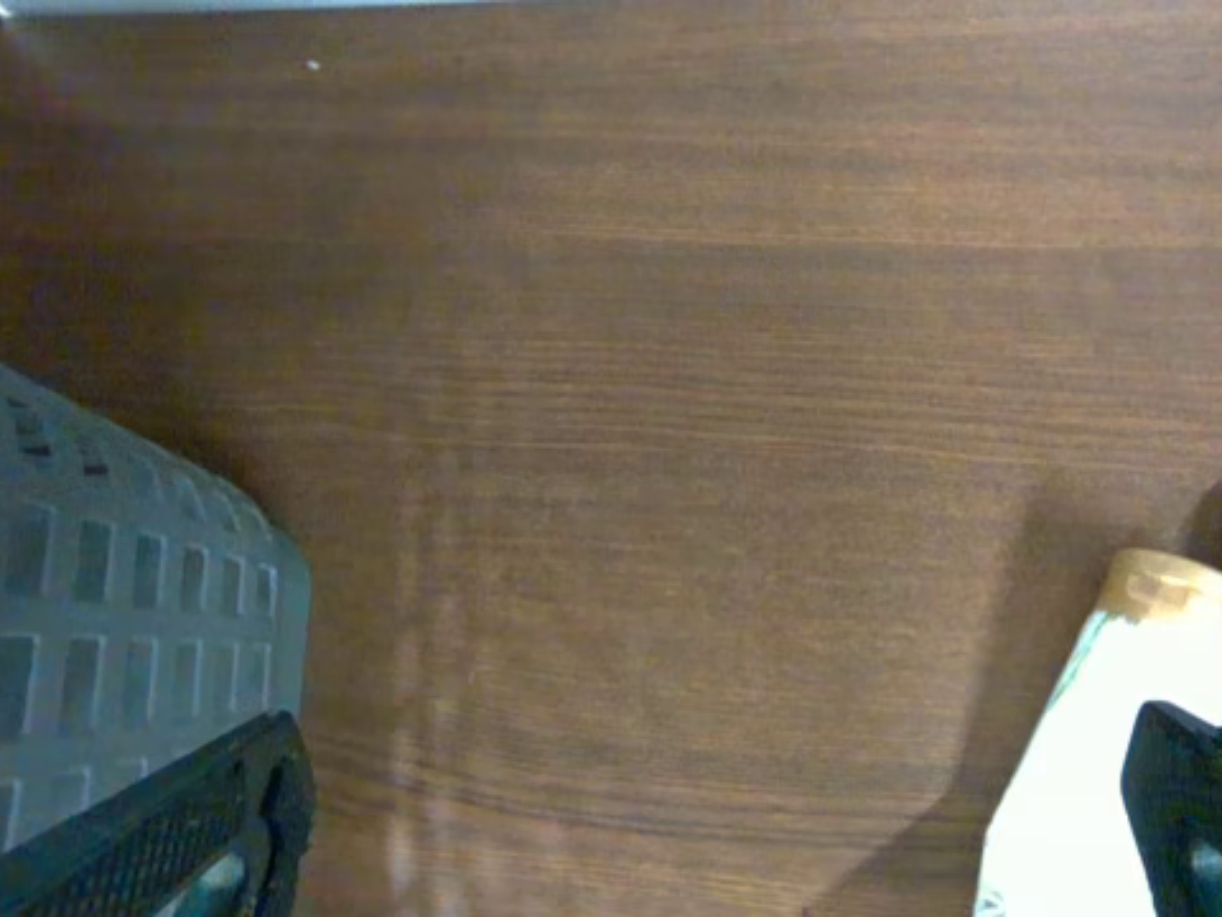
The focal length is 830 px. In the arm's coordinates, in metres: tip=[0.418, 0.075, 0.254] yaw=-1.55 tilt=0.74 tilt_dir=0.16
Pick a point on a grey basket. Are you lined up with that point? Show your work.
Grey basket: at (105, 576)
Where the gripper would land if lowered straight down: (797, 709)
Error right in the image: about -0.203 m
Error up in the image: about 0.038 m
Image right, in the arm's axes = (cos(yaw), sin(yaw)) = (cos(-1.55), sin(-1.55)) = (0.021, -1.000)
Image up, in the arm's axes = (-sin(yaw), cos(yaw)) = (1.000, 0.021)
Move = error right * image right + error up * image up = -0.203 * (0.021, -1.000) + 0.038 * (1.000, 0.021) = (0.034, 0.204) m
Goal = tip + move = (0.418, 0.075) + (0.034, 0.204) = (0.452, 0.279) m
Distance to move = sqrt(0.034^2 + 0.204^2) = 0.207 m
Lined up (within 0.02 m)? 0.207 >= 0.02, so no
